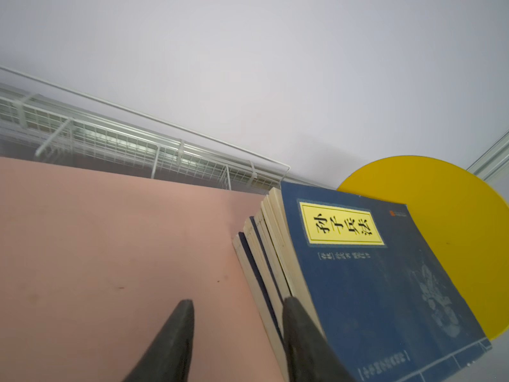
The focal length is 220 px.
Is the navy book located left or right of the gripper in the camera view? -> right
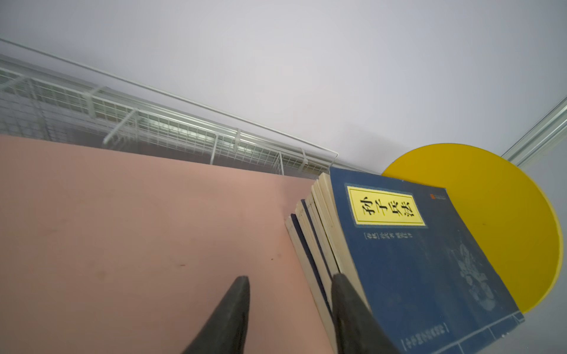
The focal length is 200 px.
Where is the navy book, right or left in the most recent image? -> right
